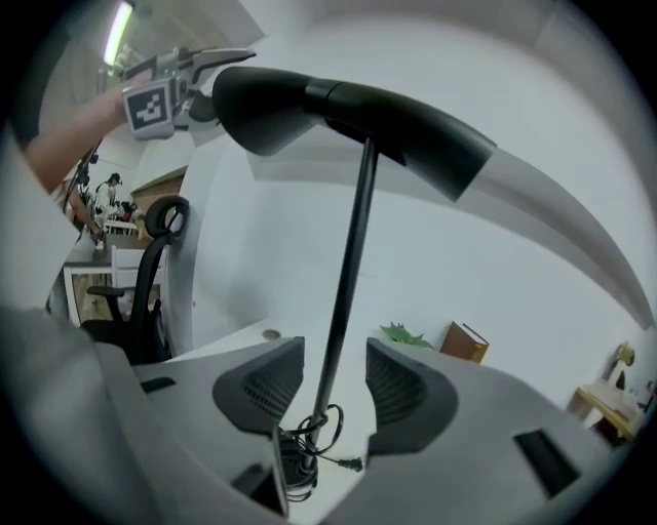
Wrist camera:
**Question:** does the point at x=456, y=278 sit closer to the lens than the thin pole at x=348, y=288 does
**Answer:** no

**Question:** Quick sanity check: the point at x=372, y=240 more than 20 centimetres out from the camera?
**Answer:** yes

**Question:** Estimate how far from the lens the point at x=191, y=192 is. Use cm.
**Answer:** 52.3 centimetres

